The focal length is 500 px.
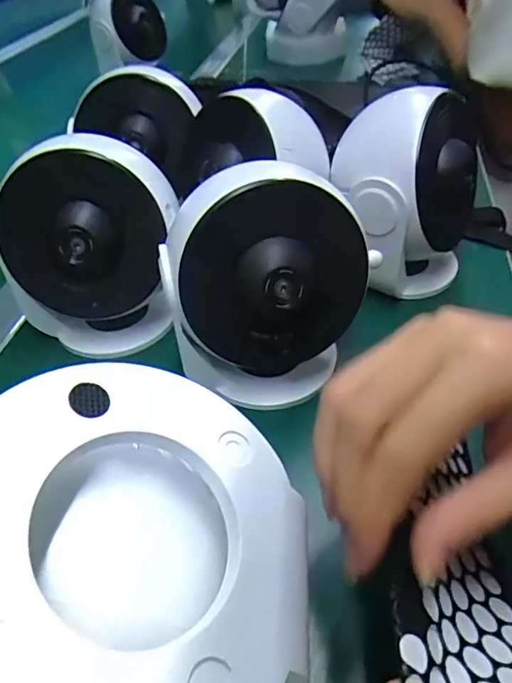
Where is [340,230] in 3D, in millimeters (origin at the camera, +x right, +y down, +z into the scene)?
(42, -55, 246)

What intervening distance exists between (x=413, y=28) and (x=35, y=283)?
634 mm

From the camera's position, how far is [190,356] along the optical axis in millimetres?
277

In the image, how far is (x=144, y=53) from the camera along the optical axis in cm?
69.6

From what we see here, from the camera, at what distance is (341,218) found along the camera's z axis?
24.4 centimetres

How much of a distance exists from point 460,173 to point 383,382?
0.212m

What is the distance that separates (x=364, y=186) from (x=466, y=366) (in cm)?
18.4

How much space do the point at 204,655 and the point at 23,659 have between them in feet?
0.111

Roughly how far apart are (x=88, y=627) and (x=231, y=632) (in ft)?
0.103

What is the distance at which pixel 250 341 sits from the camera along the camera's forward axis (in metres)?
0.258

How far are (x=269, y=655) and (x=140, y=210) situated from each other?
0.234 m

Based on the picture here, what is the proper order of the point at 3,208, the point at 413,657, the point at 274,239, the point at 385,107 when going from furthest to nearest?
the point at 385,107 > the point at 3,208 > the point at 274,239 > the point at 413,657

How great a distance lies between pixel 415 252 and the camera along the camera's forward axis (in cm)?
32.9

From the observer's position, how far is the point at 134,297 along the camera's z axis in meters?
0.302

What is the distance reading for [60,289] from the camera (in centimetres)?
29.7

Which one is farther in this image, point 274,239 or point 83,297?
point 83,297

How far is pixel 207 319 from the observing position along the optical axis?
0.247m

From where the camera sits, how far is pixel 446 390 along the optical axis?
14.4 cm

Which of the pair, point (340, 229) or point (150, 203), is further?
point (150, 203)

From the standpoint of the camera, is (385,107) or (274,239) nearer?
(274,239)

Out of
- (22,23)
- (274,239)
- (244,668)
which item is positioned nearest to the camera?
(244,668)

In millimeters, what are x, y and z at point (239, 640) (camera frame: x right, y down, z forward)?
(-4, 63, 105)

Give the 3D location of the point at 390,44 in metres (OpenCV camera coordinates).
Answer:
(0.192, -0.424, 0.709)
